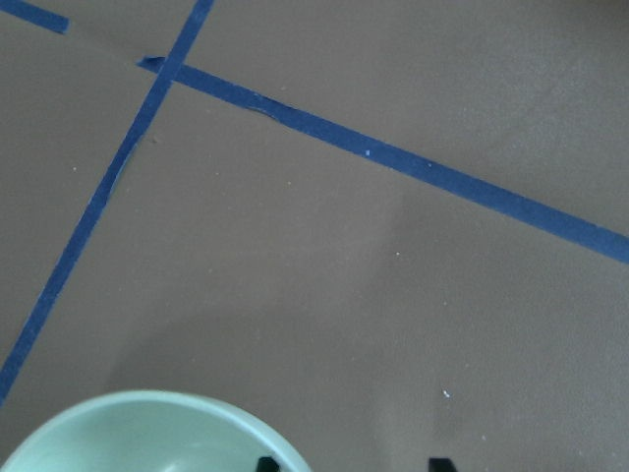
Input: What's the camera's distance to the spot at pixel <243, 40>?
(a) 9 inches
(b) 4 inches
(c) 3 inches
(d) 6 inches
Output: (a)
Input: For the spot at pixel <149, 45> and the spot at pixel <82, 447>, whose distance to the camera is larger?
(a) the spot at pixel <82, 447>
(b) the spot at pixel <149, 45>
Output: (b)
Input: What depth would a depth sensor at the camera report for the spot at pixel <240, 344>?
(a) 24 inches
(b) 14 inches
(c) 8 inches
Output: (c)
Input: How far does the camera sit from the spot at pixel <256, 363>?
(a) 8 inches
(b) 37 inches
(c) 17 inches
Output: (a)
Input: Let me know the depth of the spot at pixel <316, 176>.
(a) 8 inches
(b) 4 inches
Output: (a)
